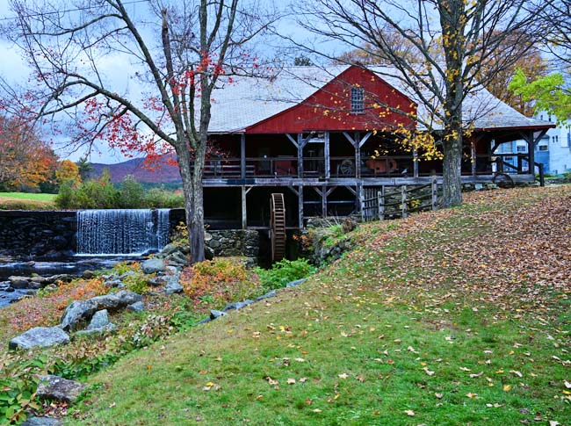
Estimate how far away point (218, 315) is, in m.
8.047
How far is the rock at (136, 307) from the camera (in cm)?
956.2
